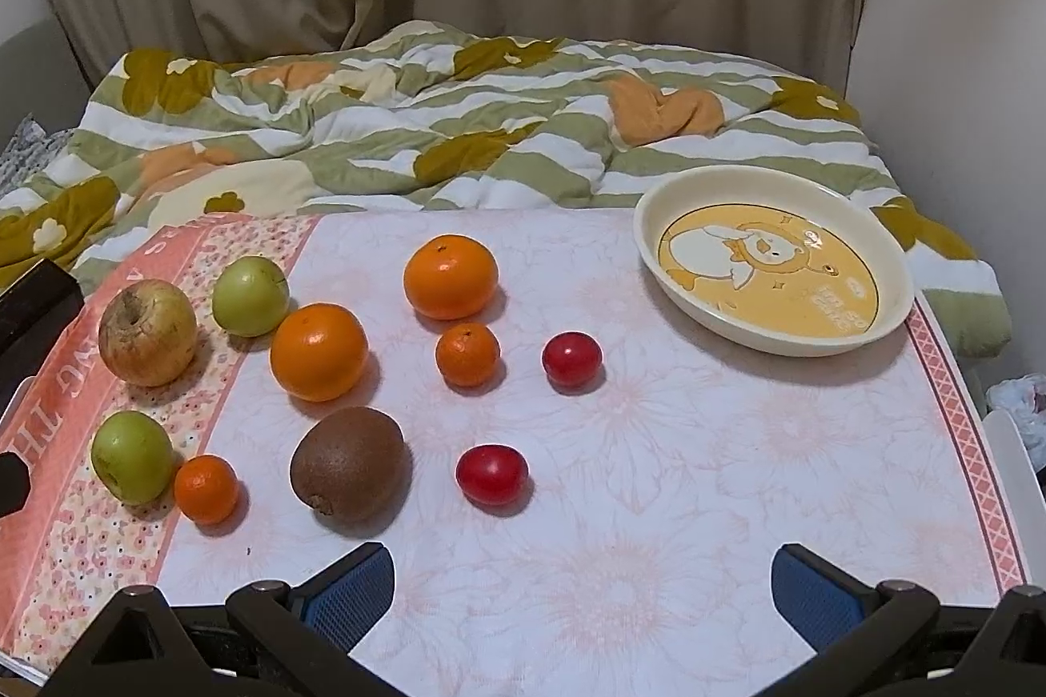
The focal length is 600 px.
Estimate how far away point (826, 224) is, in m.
0.43
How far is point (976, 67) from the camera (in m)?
0.73
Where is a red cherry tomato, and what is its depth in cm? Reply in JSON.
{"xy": [491, 475], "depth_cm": 27.9}
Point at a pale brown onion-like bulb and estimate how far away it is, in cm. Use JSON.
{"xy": [147, 332], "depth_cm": 29.8}
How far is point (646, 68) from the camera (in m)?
1.08
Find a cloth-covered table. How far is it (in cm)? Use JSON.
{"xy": [650, 475], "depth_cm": 30.5}
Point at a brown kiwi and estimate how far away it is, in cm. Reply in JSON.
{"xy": [350, 464], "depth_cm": 26.5}
